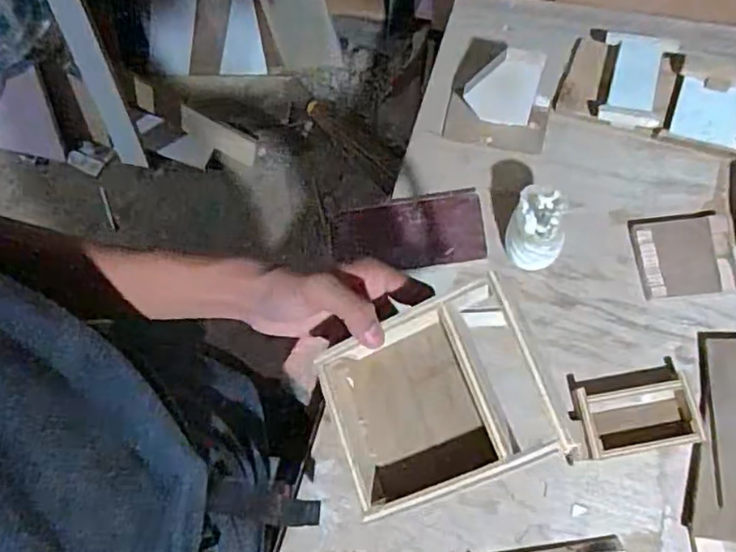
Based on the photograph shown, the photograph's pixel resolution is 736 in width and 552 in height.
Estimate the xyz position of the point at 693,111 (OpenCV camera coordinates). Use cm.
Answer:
(39.7, -20.1, 76.4)

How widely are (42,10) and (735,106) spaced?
5.215ft

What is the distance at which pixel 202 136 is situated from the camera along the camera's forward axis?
1755 mm

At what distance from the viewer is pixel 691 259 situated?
0.732 meters

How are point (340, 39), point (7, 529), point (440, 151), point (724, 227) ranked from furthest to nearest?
1. point (340, 39)
2. point (440, 151)
3. point (724, 227)
4. point (7, 529)

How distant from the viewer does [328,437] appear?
2.484 feet

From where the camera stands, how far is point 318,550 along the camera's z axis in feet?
2.286

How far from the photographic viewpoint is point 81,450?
0.331 m

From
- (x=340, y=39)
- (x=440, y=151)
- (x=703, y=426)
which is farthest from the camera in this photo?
(x=340, y=39)

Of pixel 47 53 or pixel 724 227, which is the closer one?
pixel 724 227

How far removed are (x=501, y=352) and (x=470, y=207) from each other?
184 millimetres

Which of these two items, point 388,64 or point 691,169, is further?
point 388,64

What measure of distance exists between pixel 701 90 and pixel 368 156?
989 mm

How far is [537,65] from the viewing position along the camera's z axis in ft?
2.279

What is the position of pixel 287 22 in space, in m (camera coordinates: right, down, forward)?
(-0.246, -0.779, 1.921)

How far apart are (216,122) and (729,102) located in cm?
132.6

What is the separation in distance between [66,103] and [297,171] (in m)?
0.696

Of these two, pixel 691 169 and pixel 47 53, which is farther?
pixel 47 53

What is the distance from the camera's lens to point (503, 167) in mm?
807

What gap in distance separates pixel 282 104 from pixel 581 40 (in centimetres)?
111.8

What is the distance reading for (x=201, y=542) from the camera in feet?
1.365

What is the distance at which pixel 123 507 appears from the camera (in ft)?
1.147

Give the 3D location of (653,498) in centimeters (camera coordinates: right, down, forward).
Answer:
(30.4, 23.7, 66.6)
